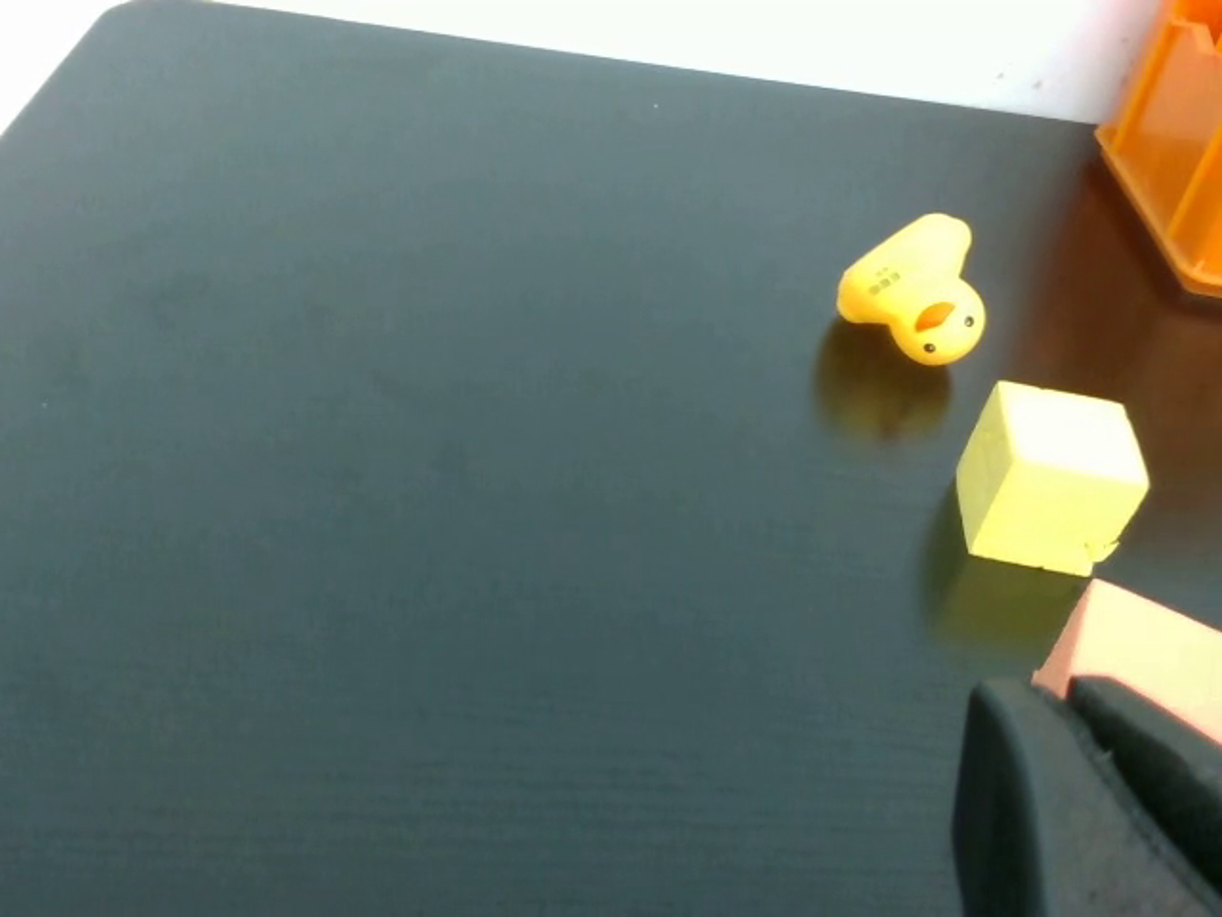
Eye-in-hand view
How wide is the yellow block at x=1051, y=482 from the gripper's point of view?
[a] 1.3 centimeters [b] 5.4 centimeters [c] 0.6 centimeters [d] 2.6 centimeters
b
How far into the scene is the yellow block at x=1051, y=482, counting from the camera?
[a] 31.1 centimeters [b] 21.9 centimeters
a
